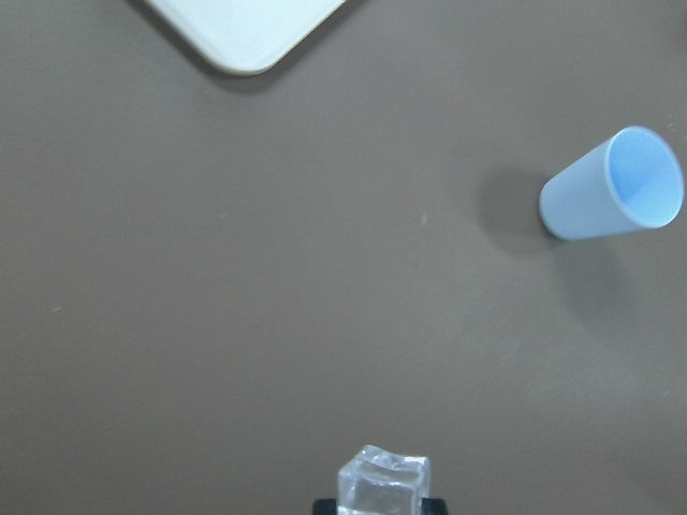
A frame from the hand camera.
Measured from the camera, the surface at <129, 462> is 11 inches away.
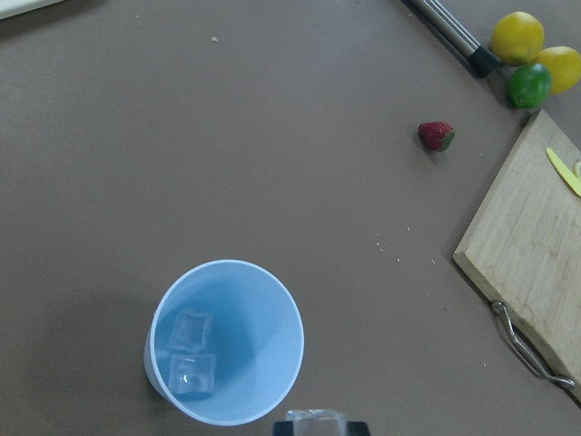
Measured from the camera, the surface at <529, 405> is 15 inches away.
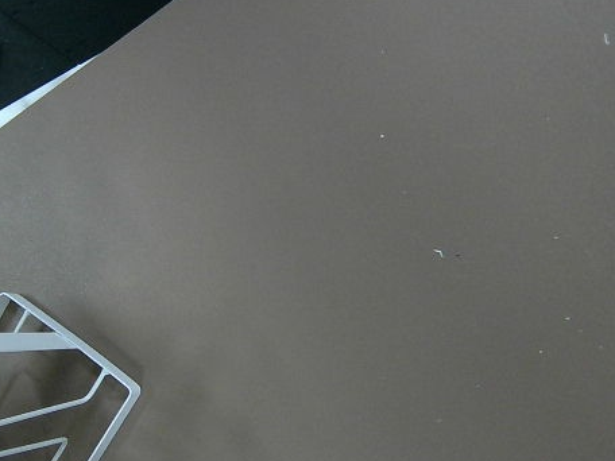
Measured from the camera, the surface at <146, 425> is 17 inches away.
